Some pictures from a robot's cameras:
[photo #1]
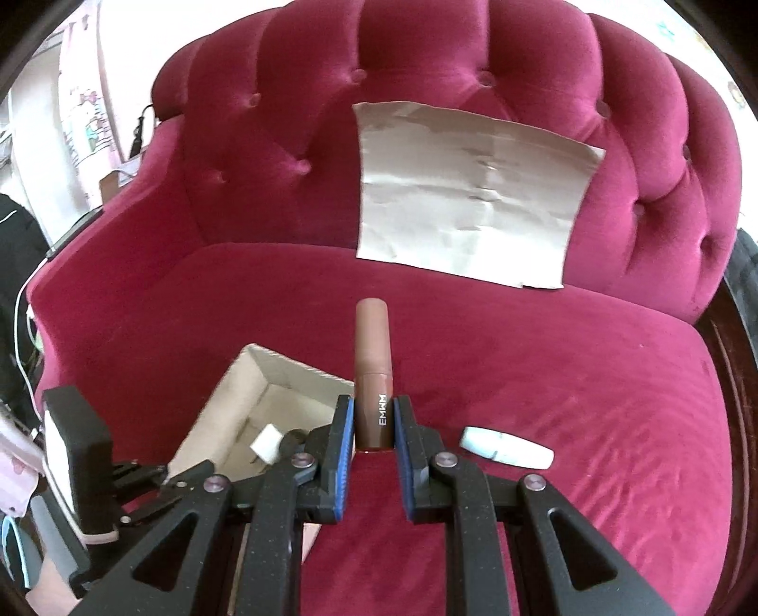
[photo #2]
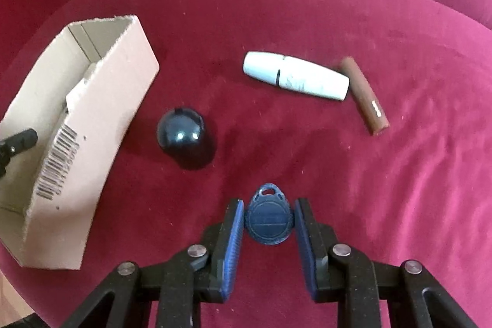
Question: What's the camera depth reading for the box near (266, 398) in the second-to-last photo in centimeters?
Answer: Depth: 28.8 cm.

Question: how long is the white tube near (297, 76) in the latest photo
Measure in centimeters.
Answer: around 9.0 cm

